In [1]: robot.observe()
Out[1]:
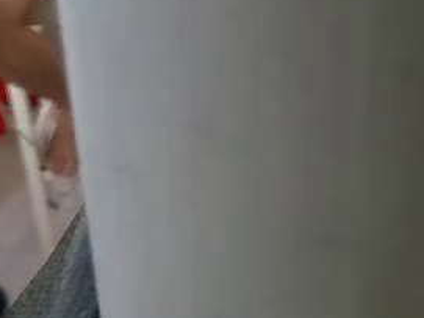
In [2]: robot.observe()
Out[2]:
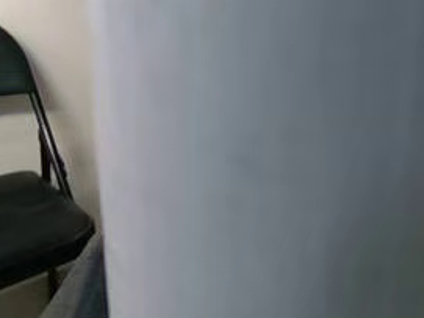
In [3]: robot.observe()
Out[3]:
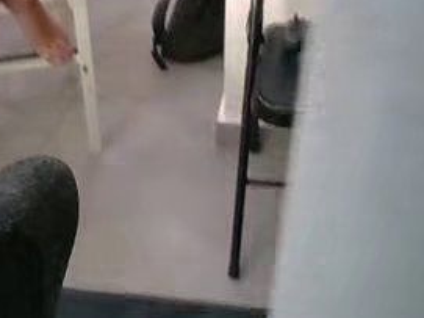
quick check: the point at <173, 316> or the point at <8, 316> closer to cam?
The point at <8, 316>.
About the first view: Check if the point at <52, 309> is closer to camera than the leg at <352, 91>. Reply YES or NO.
NO.
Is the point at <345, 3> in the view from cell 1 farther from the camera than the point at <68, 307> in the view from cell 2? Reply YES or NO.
NO.
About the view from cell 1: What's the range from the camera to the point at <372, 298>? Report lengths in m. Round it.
0.06 meters.
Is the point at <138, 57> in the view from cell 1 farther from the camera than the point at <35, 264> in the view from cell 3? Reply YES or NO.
NO.
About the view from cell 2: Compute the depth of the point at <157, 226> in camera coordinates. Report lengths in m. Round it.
0.06 meters.
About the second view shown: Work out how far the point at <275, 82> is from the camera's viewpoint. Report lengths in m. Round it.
0.05 meters.
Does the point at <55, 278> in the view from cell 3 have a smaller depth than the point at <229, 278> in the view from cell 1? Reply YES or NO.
NO.
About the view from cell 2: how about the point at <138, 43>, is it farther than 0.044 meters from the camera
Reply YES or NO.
YES.
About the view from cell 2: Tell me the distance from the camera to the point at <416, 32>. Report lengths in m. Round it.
0.05 meters.
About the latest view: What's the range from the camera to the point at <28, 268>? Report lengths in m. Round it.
0.08 meters.
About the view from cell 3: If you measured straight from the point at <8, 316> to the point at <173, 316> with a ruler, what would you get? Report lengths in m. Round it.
0.27 meters.
